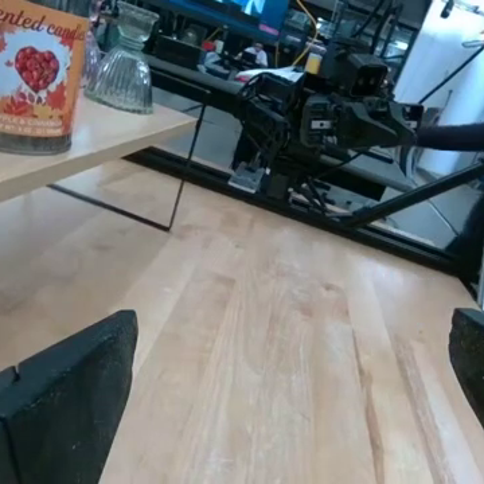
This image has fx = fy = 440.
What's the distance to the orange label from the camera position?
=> 21.2 centimetres
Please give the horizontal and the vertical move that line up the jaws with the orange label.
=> Left: 12.3 centimetres; up: 7.9 centimetres
